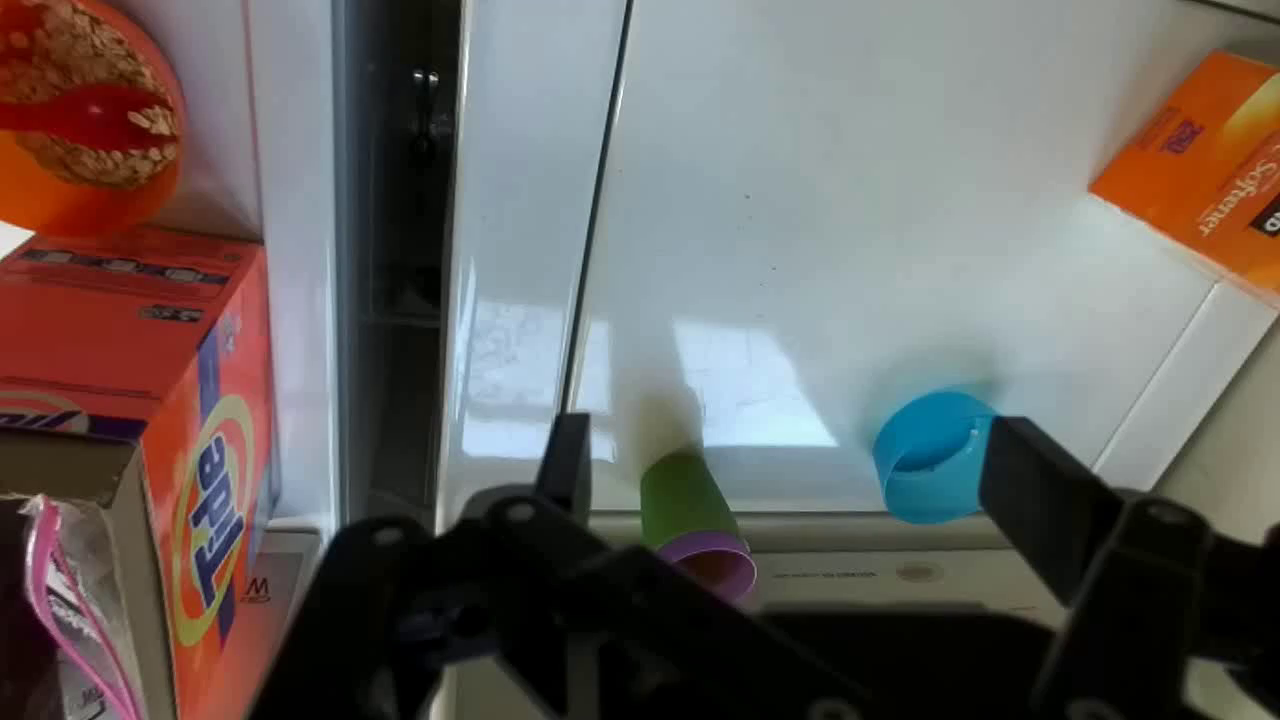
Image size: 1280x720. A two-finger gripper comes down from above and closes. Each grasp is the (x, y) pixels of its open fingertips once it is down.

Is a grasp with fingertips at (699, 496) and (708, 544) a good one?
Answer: Yes

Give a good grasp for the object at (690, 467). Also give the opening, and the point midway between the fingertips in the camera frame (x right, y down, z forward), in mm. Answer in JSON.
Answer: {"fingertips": [[647, 547], [749, 501]], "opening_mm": 79, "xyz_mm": [37, 113, 516]}

